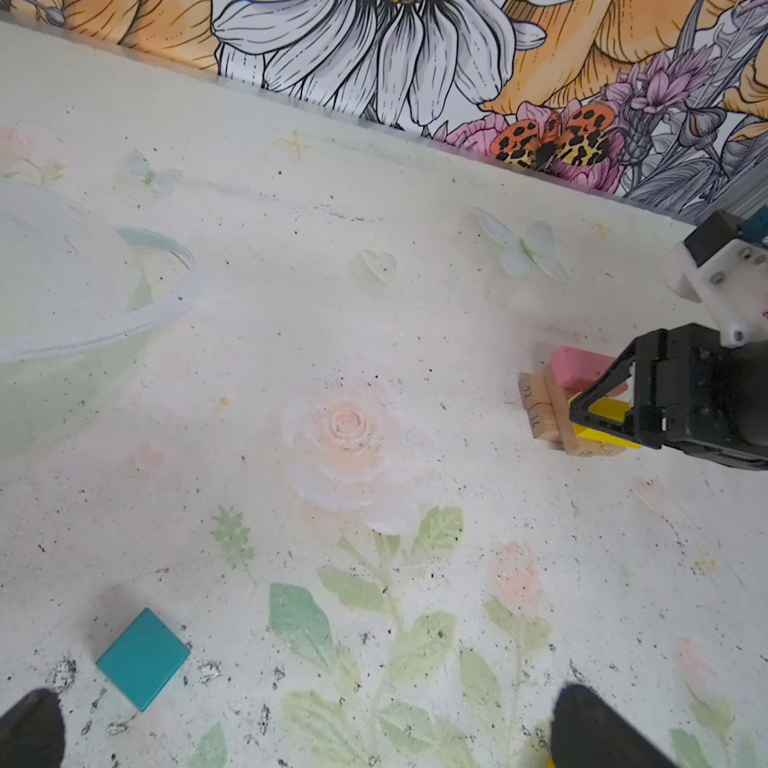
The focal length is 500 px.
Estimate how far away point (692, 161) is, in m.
0.646
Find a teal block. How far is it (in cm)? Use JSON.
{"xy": [142, 662], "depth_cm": 22.8}
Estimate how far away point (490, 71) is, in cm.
51.9
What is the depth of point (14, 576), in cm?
25.1
